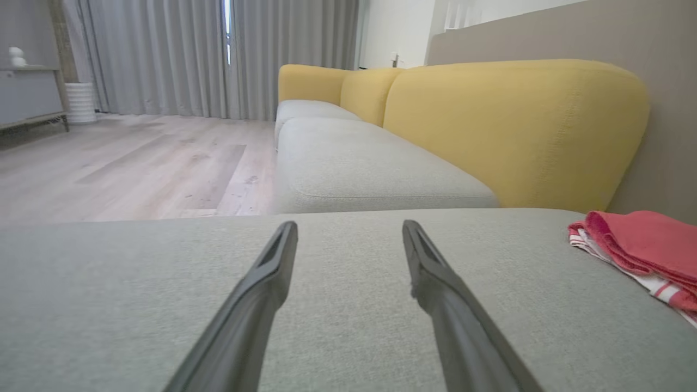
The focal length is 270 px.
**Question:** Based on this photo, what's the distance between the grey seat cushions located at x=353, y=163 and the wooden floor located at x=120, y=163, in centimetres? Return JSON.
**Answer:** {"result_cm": 160.4}

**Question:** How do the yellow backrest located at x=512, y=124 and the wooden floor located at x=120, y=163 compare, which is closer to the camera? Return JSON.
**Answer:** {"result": "yellow backrest"}

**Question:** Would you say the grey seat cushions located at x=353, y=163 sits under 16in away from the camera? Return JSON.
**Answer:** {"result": false}

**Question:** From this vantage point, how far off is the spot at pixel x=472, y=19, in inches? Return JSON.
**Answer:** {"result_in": 61.4}

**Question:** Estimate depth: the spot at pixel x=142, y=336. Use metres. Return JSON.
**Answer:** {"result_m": 0.176}

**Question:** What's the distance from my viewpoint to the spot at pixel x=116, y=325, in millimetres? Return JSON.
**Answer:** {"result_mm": 181}

